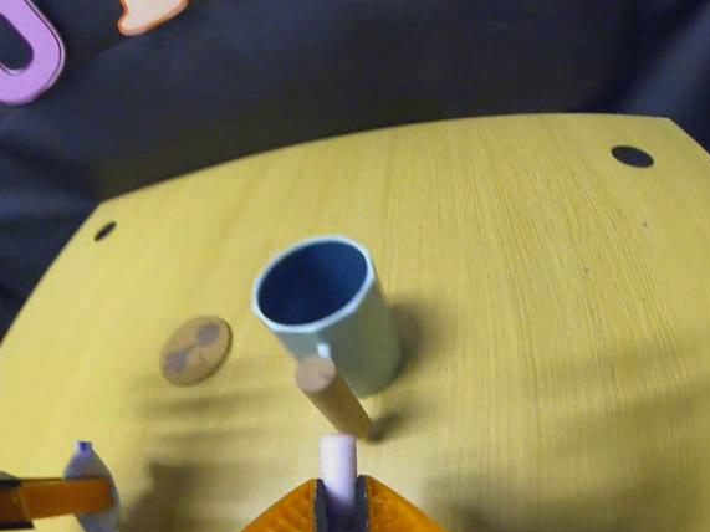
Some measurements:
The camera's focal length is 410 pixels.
tube pixel: column 97, row 526
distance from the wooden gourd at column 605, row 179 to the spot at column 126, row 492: Can't see any wooden gourd.
